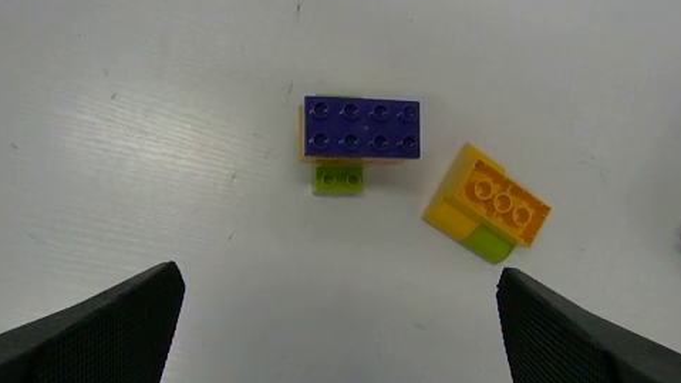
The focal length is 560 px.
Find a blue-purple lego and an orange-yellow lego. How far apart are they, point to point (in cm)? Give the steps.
Blue-purple lego: at (361, 127), depth ≈ 29.4 cm
Orange-yellow lego: at (486, 201), depth ≈ 36.6 cm
Gap across the image ≈ 9.1 cm
Depth gap = 36.6 - 29.4 = 7.2 cm
Straight-line distance = √(gap across the image² + depth gap²) = √(9.1² + 7.2²) = 11.6 cm
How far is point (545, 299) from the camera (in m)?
0.116
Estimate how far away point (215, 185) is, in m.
0.359
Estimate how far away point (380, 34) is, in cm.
38.5
